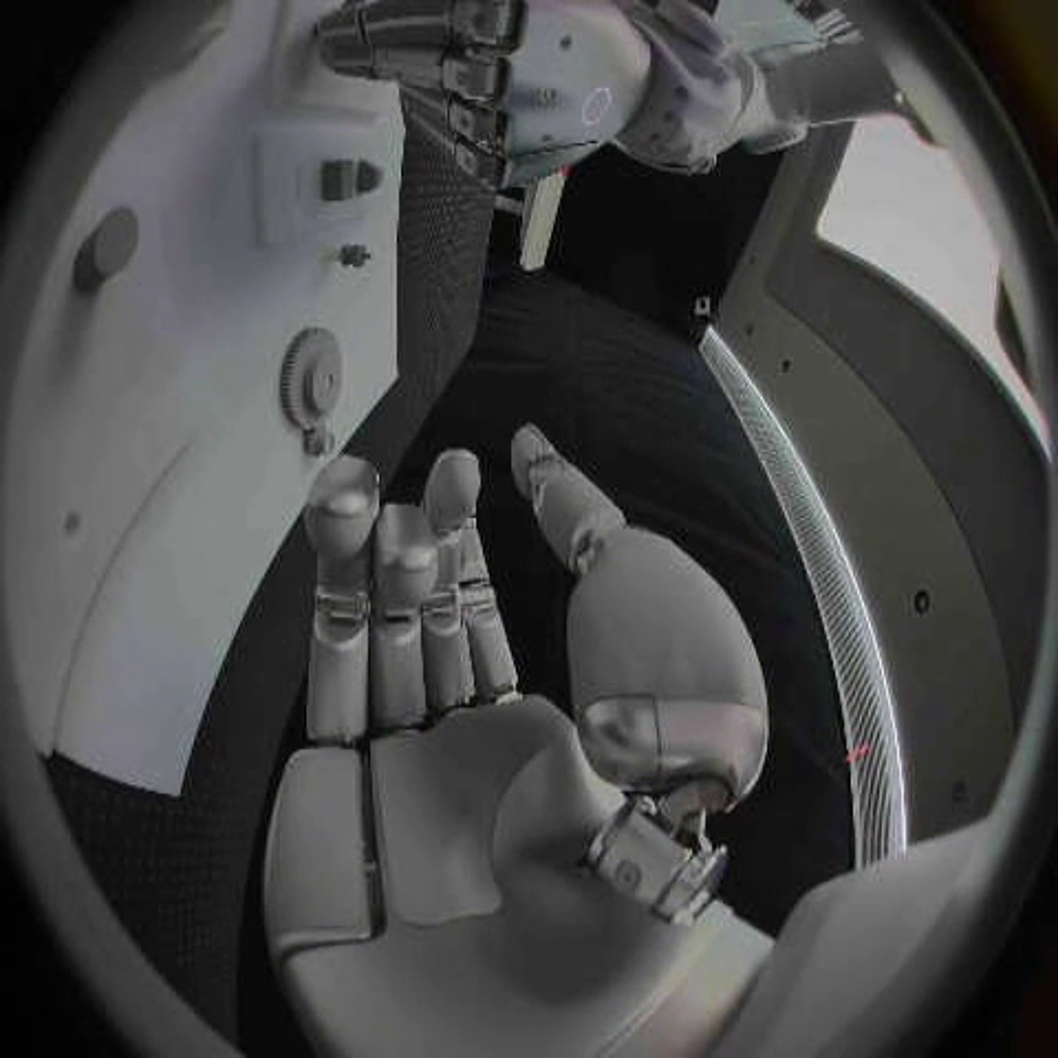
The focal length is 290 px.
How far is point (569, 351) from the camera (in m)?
1.518
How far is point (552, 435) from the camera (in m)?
1.094
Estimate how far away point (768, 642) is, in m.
0.826
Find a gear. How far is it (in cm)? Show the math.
Location: (307, 375)
Endpoints: (311, 331), (311, 430)
Span in pixels = 430 − 331 = 99 px
True span ≈ 5.9 cm
Distance = focal length × true span / span in pixels = 290 × 5.9 / 99 = 17.3 cm
